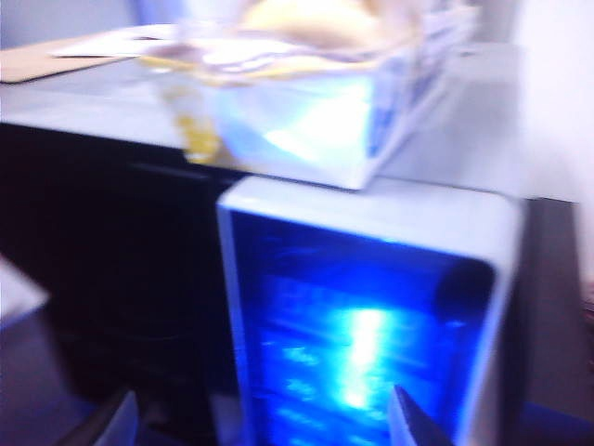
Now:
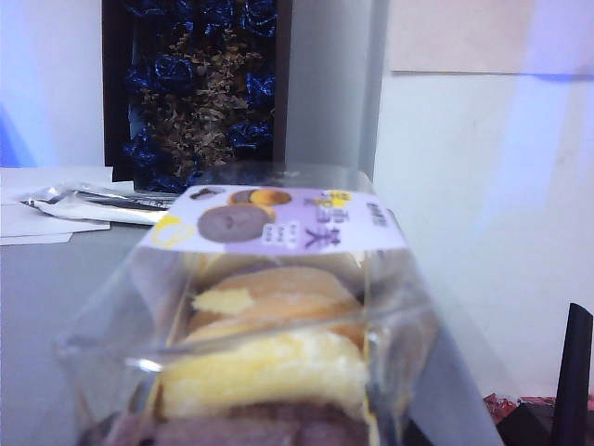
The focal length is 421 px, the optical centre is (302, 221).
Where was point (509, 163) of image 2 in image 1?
out of view
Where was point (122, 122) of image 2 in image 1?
out of view
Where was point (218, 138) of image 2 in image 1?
out of view
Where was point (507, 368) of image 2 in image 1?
out of view
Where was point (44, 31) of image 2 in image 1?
out of view
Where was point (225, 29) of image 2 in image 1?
out of view
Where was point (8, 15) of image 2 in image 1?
out of view
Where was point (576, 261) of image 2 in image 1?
out of view
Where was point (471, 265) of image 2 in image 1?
out of view
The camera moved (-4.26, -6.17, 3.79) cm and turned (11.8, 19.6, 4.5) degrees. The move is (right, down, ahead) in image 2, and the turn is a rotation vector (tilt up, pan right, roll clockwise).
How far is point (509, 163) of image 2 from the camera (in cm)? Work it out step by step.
Same point in image 1: out of view, so can't triangulate
Estimated depth: about 46.7 cm
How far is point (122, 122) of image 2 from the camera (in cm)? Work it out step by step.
Same point in image 1: out of view, so can't triangulate
Estimated depth: about 53.5 cm
